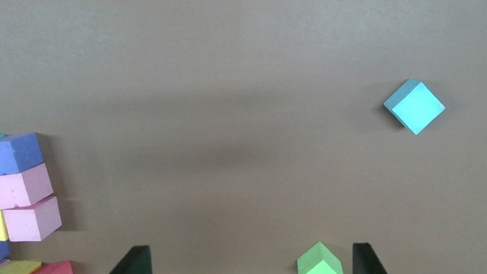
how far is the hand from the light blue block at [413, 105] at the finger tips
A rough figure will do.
0.44 m
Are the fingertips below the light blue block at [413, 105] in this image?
yes
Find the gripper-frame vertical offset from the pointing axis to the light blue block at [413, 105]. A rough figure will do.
up: 0.05 m
